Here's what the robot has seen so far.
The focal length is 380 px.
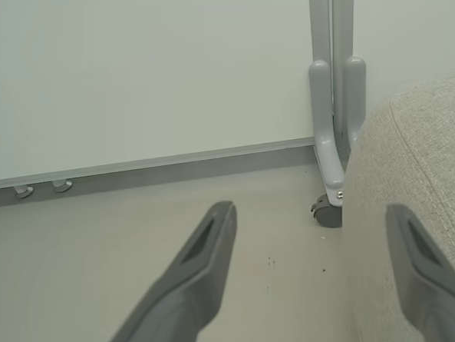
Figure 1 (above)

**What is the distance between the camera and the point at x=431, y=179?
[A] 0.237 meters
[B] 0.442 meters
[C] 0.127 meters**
[A] 0.237 meters

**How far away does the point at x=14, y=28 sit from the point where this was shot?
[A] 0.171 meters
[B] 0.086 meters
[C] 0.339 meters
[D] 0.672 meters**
[D] 0.672 meters

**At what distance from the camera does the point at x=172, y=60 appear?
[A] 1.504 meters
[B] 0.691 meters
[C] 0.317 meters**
[B] 0.691 meters

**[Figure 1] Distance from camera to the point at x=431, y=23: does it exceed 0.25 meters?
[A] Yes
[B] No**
[A] Yes

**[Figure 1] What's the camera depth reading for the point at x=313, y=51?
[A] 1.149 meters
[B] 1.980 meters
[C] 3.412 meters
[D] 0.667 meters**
[D] 0.667 meters

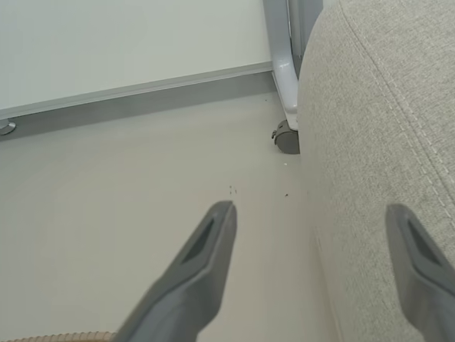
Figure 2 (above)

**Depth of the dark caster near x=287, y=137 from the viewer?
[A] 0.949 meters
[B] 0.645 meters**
[B] 0.645 meters

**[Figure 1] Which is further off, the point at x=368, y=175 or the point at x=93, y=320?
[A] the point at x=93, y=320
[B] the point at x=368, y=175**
[A] the point at x=93, y=320

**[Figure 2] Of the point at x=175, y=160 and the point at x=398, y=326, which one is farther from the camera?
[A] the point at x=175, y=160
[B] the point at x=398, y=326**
[A] the point at x=175, y=160

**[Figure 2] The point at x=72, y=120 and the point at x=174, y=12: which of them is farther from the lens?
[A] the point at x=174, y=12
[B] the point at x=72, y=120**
[B] the point at x=72, y=120

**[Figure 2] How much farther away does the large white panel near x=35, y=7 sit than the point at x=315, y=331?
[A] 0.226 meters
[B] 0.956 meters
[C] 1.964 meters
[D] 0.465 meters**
[A] 0.226 meters

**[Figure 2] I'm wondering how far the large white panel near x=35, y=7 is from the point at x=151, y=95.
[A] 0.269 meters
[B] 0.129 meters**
[A] 0.269 meters

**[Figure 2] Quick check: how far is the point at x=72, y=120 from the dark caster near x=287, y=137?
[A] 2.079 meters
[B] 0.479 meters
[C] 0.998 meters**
[B] 0.479 meters

